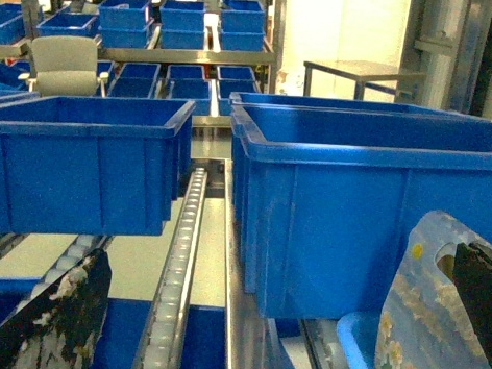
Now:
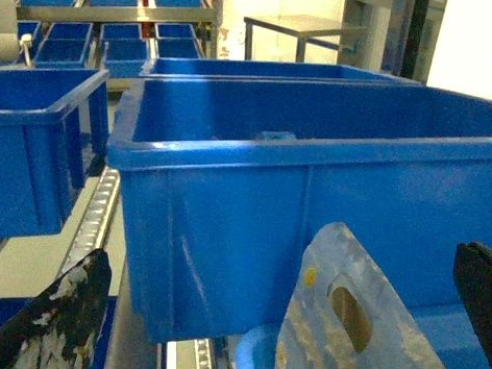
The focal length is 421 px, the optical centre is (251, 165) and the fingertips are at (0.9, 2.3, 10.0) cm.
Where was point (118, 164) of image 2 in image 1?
[257, 156]
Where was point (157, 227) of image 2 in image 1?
[281, 213]
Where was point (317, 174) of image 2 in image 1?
[414, 177]
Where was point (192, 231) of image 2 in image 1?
[309, 219]
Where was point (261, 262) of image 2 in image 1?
[361, 251]
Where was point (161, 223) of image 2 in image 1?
[284, 209]
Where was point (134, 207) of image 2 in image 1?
[264, 195]
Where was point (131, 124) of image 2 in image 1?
[257, 131]
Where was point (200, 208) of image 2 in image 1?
[318, 199]
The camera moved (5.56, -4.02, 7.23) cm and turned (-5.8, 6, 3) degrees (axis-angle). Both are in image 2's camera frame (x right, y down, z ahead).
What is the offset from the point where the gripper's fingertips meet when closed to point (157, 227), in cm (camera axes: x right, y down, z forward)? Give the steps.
Same point in image 1: (281, 213)
Lens distortion: small
With the camera's turn undone = (281, 213) rotated by (5.8, -6, -3) degrees = (238, 170)
Parallax in x = 238 - 157 = 81 px
Pixels from centre = 238 - 251 = -13 px
Depth = (focal length * move right - pixels from centre * move ahead) / parallax = (421 * 5.56 - (-13) * 7.23) / 81 = (2340.76 - (-93.99)) / 81 = 2434.75 / 81 = 30.1 cm
Right of the camera = (x - centre x) * depth / focal length = (157 - 251) * 30.1 / 421 = -6.7 cm
Down from the camera = (y - centre y) * depth / focal length = (227 - 165) * 30.1 / 421 = 4.4 cm
Offset = (right, down, depth) - fingertips = (-6.7, 4.4, 30.1) - (0.9, 2.3, 10.0) = (-7.6, 2.1, 20.1) cm
Between the fingers? no
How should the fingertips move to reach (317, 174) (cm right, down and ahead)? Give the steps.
Same point in image 1: (414, 177)
Lens distortion: small
With the camera's turn undone = (414, 177) rotated by (5.8, -6, -3) degrees = (365, 127)
Parallax in x = 365 - 317 = 48 px
Pixels from centre = 365 - 251 = 114 px
Depth = (focal length * move right - pixels from centre * move ahead) / parallax = (421 * 5.56 - 114 * 7.23) / 48 = (2340.76 - 824.22) / 48 = 1516.54 / 48 = 31.6 cm
Right of the camera = (x - centre x) * depth / focal length = (317 - 251) * 31.6 / 421 = 5.0 cm
Down from the camera = (y - centre y) * depth / focal length = (174 - 165) * 31.6 / 421 = 0.7 cm
Offset = (right, down, depth) - fingertips = (5.0, 0.7, 31.6) - (0.9, 2.3, 10.0) = (4.1, -1.6, 21.6) cm
Between the fingers? no
